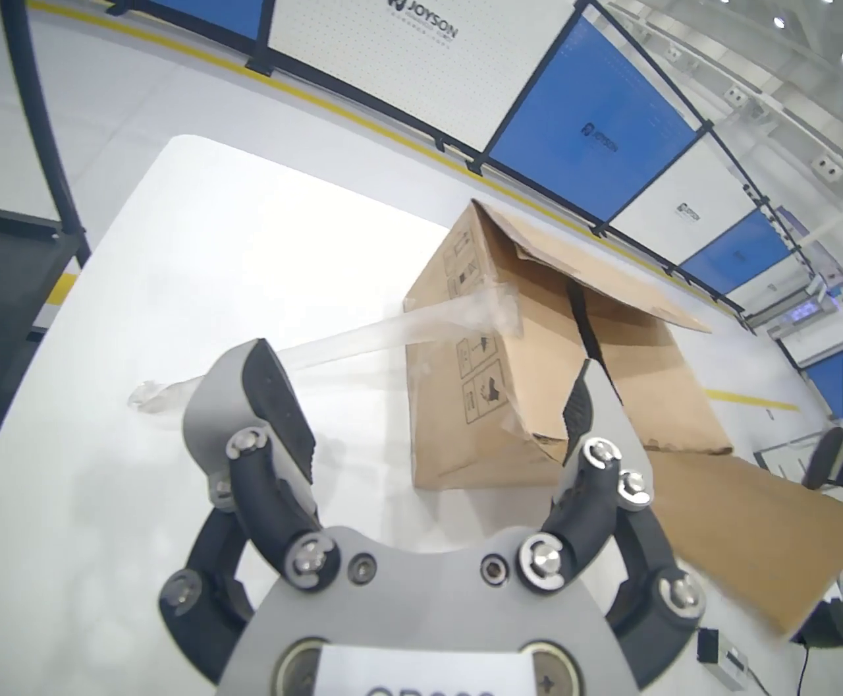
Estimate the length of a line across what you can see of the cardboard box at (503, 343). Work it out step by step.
True span ≈ 32.9 cm
Opposite edges: (407, 349), (670, 333)
Apparent span = √((670 - 407)² + (349 - 333)²) = 263 px
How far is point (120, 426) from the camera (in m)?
0.218
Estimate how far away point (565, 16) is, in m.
1.599
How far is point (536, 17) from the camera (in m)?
1.601
